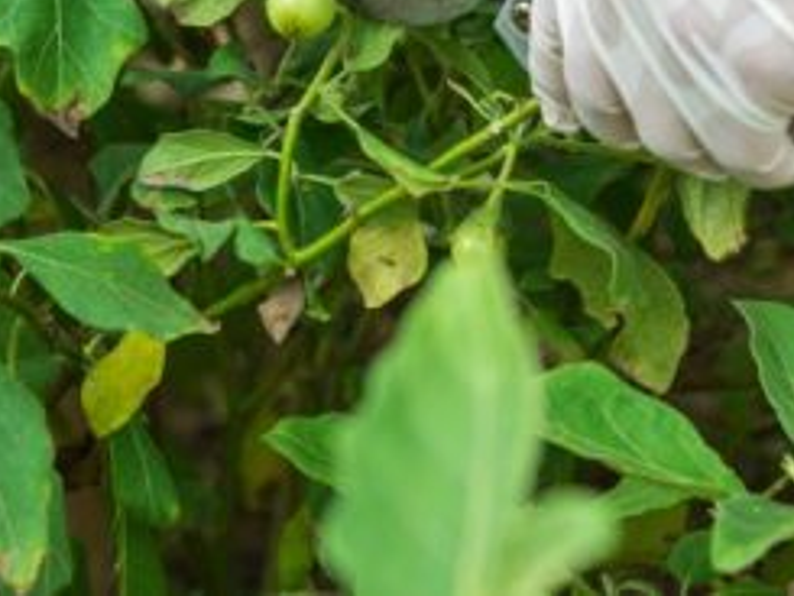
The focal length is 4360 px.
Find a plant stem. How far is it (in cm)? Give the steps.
Location: (367, 215)
Edges: (205, 315), (536, 105)
Span in pixels = sqrt((536 - 205)^2 + (315 - 105)^2) = 392 px
True span: about 11.7 cm
Distance = focal length * true span / span in pixels = 4360 * 11.7 / 392 = 130.1 cm
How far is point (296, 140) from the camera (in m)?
1.320
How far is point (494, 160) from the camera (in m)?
1.320
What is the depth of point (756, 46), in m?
1.227
